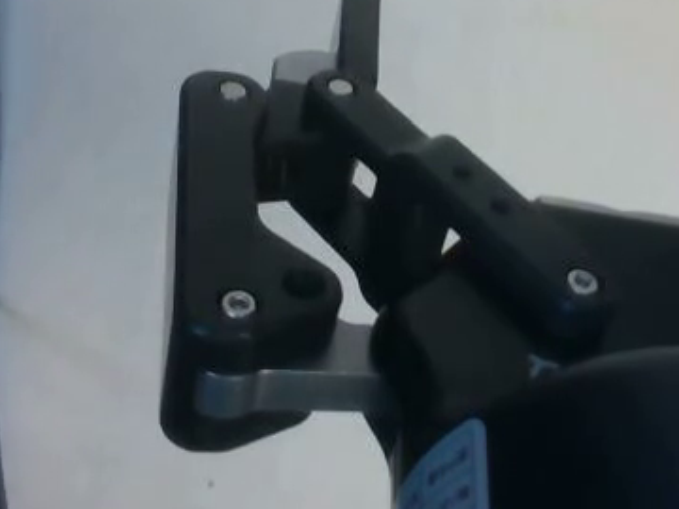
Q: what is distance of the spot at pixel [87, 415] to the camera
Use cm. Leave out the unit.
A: 59.1
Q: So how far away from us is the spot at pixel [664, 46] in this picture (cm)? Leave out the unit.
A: 41.7
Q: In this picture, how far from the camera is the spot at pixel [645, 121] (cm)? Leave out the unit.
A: 44.1
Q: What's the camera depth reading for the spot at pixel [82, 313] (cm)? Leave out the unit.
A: 54.0
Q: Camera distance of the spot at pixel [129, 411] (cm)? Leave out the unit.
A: 58.6
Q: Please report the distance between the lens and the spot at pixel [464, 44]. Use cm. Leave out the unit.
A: 42.3
